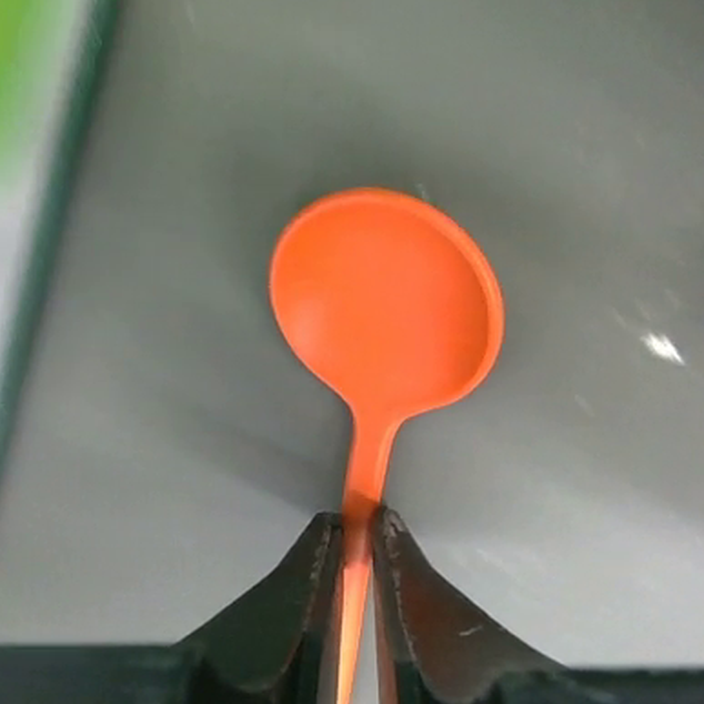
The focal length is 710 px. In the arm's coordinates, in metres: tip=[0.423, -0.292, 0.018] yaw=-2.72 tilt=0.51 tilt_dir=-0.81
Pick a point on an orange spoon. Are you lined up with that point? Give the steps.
Orange spoon: pixel (384, 293)
Where the gripper would land: (355, 523)
Offset right in the image ≈ 0.007 m
Offset up in the image ≈ 0.050 m
Image right, in the arm's axes = (cos(yaw), sin(yaw)) = (cos(-2.72), sin(-2.72)) = (-0.912, -0.409)
Image up, in the arm's axes = (-sin(yaw), cos(yaw)) = (0.409, -0.912)
Move = offset right × image right + offset up × image up = 0.007 × (-0.912, -0.409) + 0.050 × (0.409, -0.912) = (0.014, -0.048) m
Target = tip + move = (0.423, -0.292) + (0.014, -0.048) = (0.437, -0.340) m
Distance to move = √(0.014² + (-0.048)²) = 0.050 m
Lined up (within 0.02 m)? 0.050 ≥ 0.02, so no
